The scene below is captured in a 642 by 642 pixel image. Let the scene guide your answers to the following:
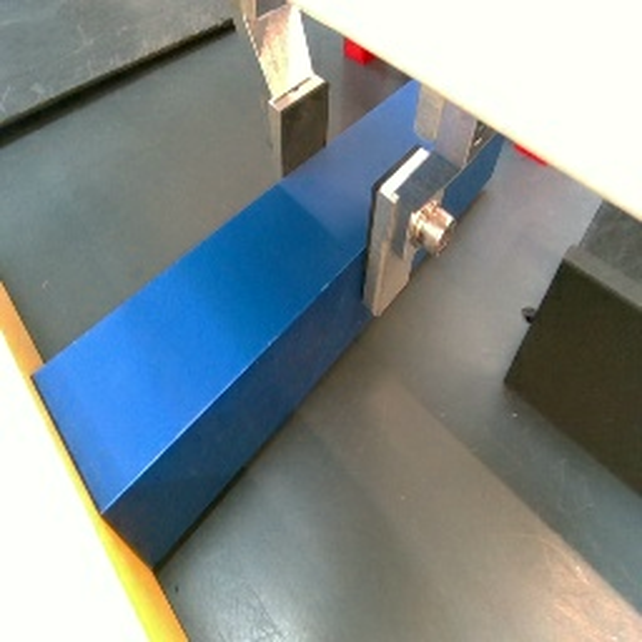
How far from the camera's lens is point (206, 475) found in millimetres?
124

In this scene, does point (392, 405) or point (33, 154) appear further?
point (33, 154)

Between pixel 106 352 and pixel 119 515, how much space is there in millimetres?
36

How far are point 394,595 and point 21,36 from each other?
29.5 centimetres

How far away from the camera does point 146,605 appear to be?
0.078 meters

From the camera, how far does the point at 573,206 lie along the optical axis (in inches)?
7.91

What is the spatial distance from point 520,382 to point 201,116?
0.695 feet

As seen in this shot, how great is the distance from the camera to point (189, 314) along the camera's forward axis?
12.3 centimetres

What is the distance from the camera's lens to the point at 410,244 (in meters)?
0.129

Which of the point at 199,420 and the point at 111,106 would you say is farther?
the point at 111,106

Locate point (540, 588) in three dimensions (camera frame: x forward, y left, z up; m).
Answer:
(0.114, -0.067, -0.058)

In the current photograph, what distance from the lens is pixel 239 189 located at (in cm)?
20.9

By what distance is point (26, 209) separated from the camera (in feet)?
0.662

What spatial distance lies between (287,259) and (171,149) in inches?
5.20

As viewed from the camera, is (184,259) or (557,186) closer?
(184,259)

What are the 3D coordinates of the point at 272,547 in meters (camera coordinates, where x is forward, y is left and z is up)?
(0.120, 0.013, -0.052)

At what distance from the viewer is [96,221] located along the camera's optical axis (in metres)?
0.197

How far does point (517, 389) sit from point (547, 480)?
0.085 ft

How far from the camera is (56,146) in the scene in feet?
0.755

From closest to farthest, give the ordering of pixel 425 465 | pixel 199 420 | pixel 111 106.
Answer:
pixel 199 420 < pixel 425 465 < pixel 111 106

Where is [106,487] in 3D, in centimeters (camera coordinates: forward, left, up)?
(9.5, 5.0, -3.0)

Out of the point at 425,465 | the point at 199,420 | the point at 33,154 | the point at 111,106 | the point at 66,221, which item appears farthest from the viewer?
the point at 111,106

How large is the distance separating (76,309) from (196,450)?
3.71 inches
